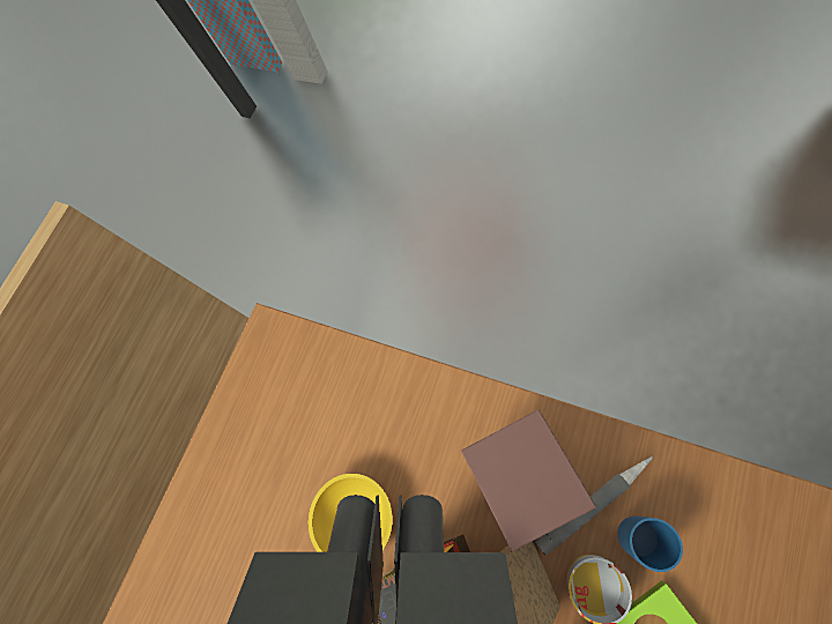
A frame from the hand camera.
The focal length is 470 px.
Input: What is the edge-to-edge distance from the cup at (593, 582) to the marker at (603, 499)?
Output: 0.017 m
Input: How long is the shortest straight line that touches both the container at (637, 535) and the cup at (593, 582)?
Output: 0.014 m
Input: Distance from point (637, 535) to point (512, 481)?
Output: 0.198 m
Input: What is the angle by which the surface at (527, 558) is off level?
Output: 74 deg
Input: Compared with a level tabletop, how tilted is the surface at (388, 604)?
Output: 0 deg
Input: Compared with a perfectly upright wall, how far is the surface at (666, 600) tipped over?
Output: 90 deg
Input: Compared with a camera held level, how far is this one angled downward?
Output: 68 deg
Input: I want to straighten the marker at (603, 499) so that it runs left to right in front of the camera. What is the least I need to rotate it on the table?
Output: 36 deg
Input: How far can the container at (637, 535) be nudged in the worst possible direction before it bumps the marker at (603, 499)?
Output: 0.018 m
